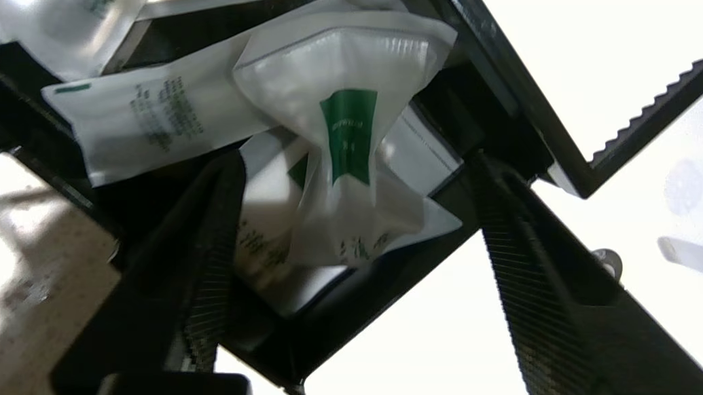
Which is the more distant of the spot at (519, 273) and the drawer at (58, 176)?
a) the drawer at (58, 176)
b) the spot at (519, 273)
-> a)
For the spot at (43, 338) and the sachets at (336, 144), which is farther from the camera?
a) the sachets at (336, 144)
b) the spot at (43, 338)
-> b)
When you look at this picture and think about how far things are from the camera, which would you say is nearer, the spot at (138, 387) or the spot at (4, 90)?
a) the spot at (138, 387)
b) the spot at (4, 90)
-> a)
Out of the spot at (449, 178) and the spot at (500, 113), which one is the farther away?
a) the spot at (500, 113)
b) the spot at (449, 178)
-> b)
